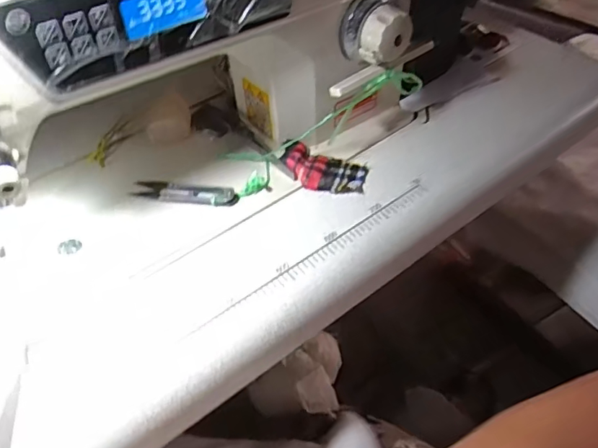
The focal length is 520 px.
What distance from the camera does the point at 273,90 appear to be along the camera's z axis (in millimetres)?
456

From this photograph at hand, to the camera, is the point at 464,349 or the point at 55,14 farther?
the point at 464,349

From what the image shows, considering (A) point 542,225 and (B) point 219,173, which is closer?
(B) point 219,173

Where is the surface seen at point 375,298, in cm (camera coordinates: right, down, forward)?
(16.2, 15.8, 110.5)

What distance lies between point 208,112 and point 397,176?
0.206 meters

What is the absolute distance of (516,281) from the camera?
1.001 m

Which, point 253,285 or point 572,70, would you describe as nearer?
point 253,285

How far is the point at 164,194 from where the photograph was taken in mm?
467

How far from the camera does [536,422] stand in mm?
270

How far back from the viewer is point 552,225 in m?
0.601

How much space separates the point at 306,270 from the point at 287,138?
0.462 feet

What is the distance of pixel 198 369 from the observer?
357 millimetres

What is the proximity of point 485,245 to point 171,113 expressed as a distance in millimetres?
438

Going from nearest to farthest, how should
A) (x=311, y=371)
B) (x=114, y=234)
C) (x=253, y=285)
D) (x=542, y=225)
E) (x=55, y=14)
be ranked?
(x=55, y=14) < (x=253, y=285) < (x=114, y=234) < (x=311, y=371) < (x=542, y=225)

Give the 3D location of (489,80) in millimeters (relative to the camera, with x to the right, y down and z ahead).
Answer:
(198, -150, 543)

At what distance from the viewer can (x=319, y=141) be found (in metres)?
0.494

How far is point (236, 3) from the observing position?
1.178 feet

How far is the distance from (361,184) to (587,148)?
1.281 feet

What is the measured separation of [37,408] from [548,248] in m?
0.534

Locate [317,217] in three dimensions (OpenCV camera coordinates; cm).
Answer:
(1.5, -0.6, 43.9)

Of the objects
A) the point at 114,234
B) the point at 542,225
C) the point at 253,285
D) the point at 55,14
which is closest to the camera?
the point at 55,14

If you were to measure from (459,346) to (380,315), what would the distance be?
6.76 inches

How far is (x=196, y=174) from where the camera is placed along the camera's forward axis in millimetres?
481
